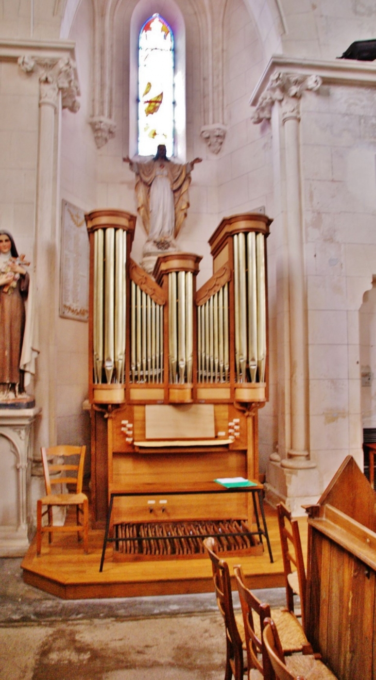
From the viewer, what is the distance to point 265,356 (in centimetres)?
515

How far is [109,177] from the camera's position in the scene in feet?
26.9

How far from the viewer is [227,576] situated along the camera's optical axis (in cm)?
232

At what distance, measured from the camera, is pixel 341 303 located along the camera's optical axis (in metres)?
6.32

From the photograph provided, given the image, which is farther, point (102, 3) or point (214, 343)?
point (102, 3)

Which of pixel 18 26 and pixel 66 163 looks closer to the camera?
pixel 18 26

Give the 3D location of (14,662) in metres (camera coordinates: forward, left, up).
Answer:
(3.13, 1.08, -2.01)

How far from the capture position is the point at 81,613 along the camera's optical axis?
3.74 m

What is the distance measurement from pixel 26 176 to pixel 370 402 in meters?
5.22

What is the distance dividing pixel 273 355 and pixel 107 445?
9.51 feet

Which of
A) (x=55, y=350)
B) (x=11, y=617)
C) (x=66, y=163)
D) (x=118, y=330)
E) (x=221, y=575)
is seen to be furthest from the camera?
(x=66, y=163)

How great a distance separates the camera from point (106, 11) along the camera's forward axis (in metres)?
8.17

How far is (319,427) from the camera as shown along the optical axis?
6156 mm

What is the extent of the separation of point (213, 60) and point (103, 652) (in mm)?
8539

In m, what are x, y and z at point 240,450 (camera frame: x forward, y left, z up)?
(5.25, -0.55, -1.15)

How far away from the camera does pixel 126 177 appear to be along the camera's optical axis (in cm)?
823

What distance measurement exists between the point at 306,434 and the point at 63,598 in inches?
133

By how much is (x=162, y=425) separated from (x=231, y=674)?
2670 millimetres

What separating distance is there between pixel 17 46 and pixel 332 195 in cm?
425

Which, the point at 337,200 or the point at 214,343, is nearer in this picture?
the point at 214,343

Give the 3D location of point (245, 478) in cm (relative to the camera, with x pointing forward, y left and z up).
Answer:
(516, -60, -142)

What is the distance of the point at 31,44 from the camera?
5996 millimetres

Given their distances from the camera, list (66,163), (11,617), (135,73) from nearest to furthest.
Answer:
(11,617)
(66,163)
(135,73)
